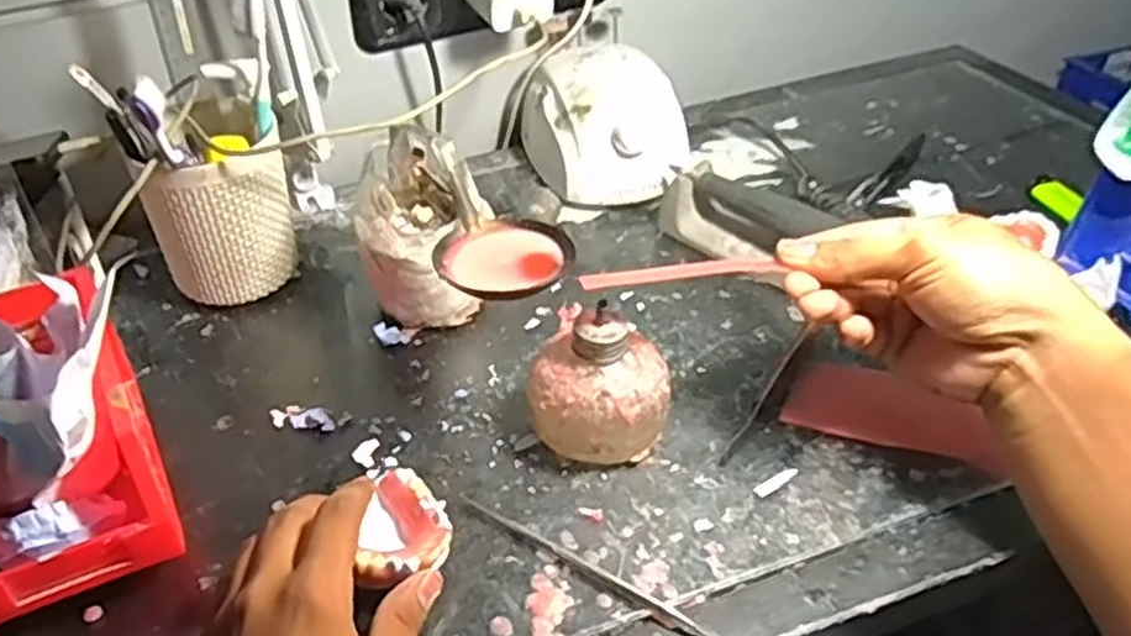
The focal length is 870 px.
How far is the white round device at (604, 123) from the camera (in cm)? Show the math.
Opposite edges: (605, 37), (604, 210)
Physical span ≈ 13.6 cm
Span in pixels = √((605 - 604)² + (210 - 37)²) = 173 px
Distance from the camera = focal length × physical span / span in pixels = 870 × 13.6 / 173 = 68.4 cm
